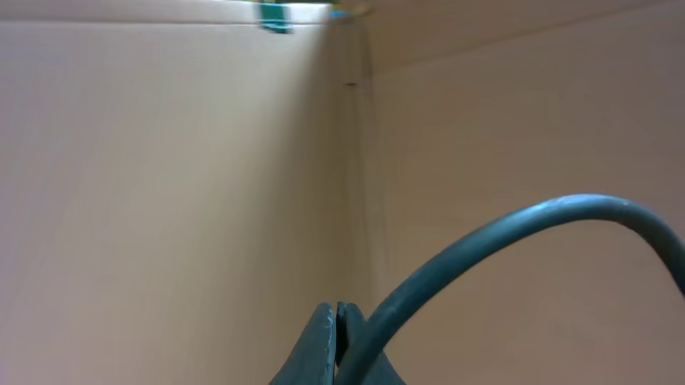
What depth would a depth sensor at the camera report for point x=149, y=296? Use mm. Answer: 478
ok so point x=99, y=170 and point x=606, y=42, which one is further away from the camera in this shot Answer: point x=99, y=170
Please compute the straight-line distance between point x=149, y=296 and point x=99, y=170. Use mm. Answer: 183
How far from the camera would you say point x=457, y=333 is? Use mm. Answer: 514
